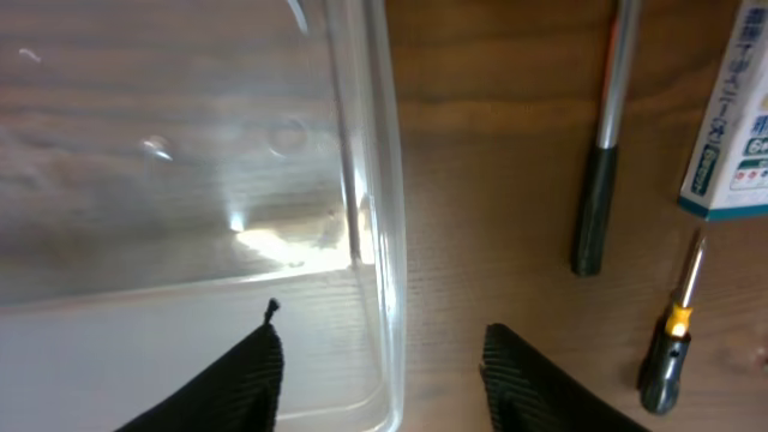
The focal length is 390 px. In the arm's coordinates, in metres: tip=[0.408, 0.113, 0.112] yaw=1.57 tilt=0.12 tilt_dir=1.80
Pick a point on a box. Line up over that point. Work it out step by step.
Box: pixel (724, 192)
Where the gripper would land: (354, 192)
Error right in the picture ≈ 0.192 m
Error up in the picture ≈ 0.002 m
Picture right, in the arm's axes = (cos(yaw), sin(yaw)) = (cos(1.57), sin(1.57)) = (0.001, 1.000)
Picture up, in the arm's axes = (-sin(yaw), cos(yaw)) = (-1.000, 0.001)
Move = error right × picture right + error up × picture up = 0.192 × (0.001, 1.000) + 0.002 × (-1.000, 0.001) = (-0.002, 0.192) m
Target = tip + move = (0.408, 0.113) + (-0.002, 0.192) = (0.406, 0.305) m
Distance to move = √((-0.002)² + 0.192²) = 0.192 m
Lined up to begin with (within 0.02 m)? 0.192 ≥ 0.02, so no
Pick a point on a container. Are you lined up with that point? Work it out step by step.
Container: pixel (201, 175)
Where the gripper would land: (354, 192)
Error right in the picture ≈ -0.076 m
Error up in the picture ≈ 0.012 m
Picture right, in the arm's axes = (cos(yaw), sin(yaw)) = (cos(1.57), sin(1.57)) = (0.001, 1.000)
Picture up, in the arm's axes = (-sin(yaw), cos(yaw)) = (-1.000, 0.001)
Move = error right × picture right + error up × picture up = -0.076 × (0.001, 1.000) + 0.012 × (-1.000, 0.001) = (-0.012, -0.076) m
Target = tip + move = (0.408, 0.113) + (-0.012, -0.076) = (0.396, 0.037) m
Distance to move = √((-0.012)² + (-0.076)²) = 0.077 m
Lined up (within 0.02 m)? 0.077 ≥ 0.02, so no
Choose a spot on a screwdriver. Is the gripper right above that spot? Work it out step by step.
Screwdriver: pixel (663, 365)
Where the gripper would land: (354, 192)
Error right in the picture ≈ 0.213 m
Error up in the picture ≈ -0.134 m
Picture right, in the arm's axes = (cos(yaw), sin(yaw)) = (cos(1.57), sin(1.57)) = (0.001, 1.000)
Picture up, in the arm's axes = (-sin(yaw), cos(yaw)) = (-1.000, 0.001)
Move = error right × picture right + error up × picture up = 0.213 × (0.001, 1.000) + (-0.134) × (-1.000, 0.001) = (0.134, 0.213) m
Target = tip + move = (0.408, 0.113) + (0.134, 0.213) = (0.542, 0.326) m
Distance to move = √(0.134² + 0.213²) = 0.252 m
Lined up (within 0.02 m)? 0.252 ≥ 0.02, so no
